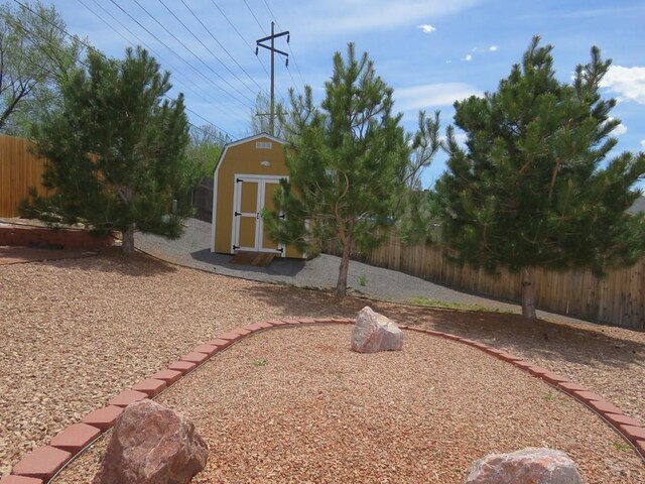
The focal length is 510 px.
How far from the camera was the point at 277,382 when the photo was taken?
3.68 meters

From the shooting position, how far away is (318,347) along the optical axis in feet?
16.1

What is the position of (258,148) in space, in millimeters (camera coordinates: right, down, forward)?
(-1605, -2338, 12875)

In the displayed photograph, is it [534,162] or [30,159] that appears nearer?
[534,162]

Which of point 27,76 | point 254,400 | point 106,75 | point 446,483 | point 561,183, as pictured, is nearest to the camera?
point 446,483

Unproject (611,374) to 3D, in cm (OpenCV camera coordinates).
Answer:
(297, 136, 528)

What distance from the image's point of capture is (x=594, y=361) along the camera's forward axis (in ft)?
19.0

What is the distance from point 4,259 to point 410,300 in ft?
22.8

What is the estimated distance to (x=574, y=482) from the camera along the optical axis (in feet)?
6.67

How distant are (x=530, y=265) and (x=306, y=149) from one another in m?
3.89

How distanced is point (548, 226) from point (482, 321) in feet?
6.03

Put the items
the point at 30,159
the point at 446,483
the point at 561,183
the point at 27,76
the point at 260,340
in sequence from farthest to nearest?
1. the point at 27,76
2. the point at 30,159
3. the point at 561,183
4. the point at 260,340
5. the point at 446,483

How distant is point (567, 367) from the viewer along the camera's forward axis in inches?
210

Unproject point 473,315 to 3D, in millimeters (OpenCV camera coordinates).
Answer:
(2451, 1189, 8352)

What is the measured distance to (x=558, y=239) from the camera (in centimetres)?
701

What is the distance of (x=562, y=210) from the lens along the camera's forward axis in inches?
258

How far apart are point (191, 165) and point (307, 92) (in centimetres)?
275

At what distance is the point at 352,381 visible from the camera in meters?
3.73

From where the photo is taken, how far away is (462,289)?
1322cm

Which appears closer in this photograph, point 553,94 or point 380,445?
point 380,445

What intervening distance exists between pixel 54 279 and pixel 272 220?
361cm

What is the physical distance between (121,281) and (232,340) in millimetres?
3051

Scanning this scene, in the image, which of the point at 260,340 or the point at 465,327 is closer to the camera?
the point at 260,340
